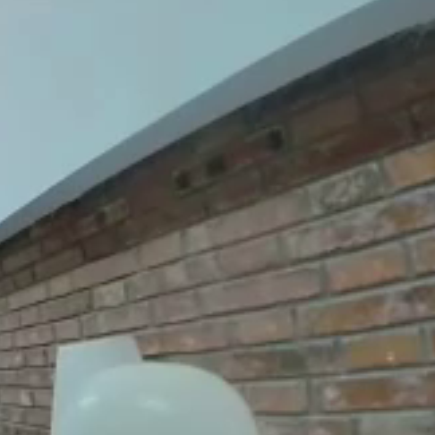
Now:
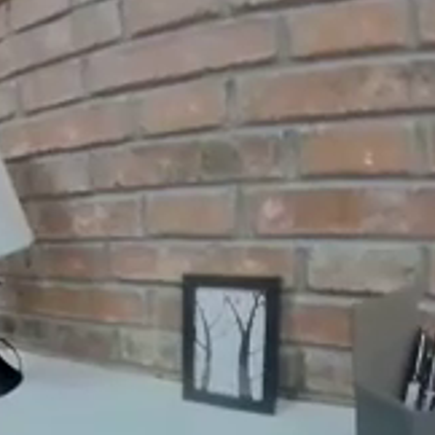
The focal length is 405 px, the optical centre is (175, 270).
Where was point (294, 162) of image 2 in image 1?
[341, 362]
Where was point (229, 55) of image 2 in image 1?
[291, 292]
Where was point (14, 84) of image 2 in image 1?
[147, 304]
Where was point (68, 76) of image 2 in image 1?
[185, 302]
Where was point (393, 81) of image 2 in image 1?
[400, 303]
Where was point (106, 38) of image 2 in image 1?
[209, 279]
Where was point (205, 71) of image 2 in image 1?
[276, 303]
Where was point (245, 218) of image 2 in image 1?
[314, 400]
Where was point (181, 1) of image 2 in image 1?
[256, 255]
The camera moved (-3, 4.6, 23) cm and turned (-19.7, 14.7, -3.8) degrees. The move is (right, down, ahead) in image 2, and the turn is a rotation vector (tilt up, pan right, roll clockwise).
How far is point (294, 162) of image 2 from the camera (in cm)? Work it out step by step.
In image 1: (341, 362)
Lens distortion: too large to triangulate
Depth: about 38.6 cm
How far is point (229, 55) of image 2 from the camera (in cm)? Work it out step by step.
In image 1: (291, 292)
Lens distortion: too large to triangulate
Depth: about 38.4 cm
